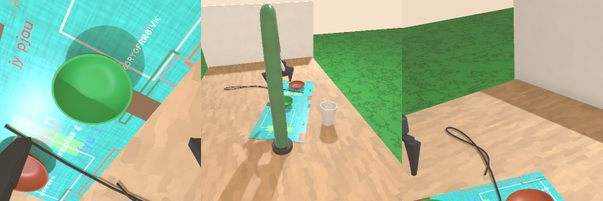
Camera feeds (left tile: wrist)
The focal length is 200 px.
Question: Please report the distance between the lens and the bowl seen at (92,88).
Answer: 29.3 centimeters

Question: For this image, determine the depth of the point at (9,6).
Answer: 23.6 centimeters

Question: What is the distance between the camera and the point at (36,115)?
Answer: 32.7 centimeters

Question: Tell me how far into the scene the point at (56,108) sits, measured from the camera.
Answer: 31.9 centimeters

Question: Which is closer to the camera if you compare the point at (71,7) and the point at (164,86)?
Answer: the point at (71,7)

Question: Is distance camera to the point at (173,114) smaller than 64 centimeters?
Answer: yep

